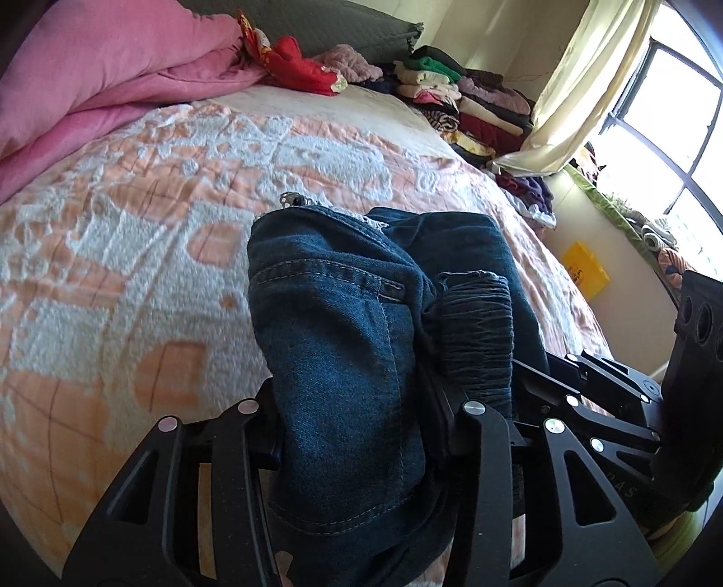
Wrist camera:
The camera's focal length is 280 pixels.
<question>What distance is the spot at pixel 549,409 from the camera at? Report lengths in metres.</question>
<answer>around 0.094 metres</answer>
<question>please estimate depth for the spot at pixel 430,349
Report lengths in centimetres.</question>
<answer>around 10.7 centimetres</answer>
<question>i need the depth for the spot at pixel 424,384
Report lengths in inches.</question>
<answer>around 3.7 inches</answer>
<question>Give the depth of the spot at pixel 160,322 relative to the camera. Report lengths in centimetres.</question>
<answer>around 15.5 centimetres</answer>
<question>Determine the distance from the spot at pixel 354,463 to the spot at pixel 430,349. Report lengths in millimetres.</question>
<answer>around 54 millimetres</answer>
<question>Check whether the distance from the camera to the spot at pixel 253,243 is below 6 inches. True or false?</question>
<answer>true</answer>
